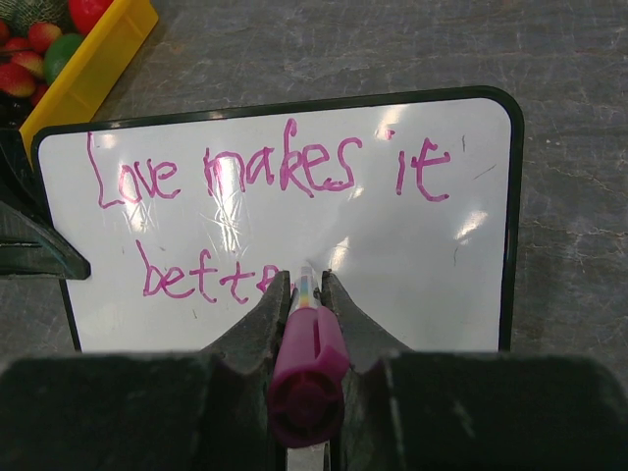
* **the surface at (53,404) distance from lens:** 3.2 centimeters
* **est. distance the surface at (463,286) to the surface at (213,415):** 18.5 centimeters
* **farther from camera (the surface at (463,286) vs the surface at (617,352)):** the surface at (617,352)
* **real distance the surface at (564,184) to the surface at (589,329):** 11.1 centimeters
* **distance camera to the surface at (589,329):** 25.5 centimeters
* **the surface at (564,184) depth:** 29.6 centimeters
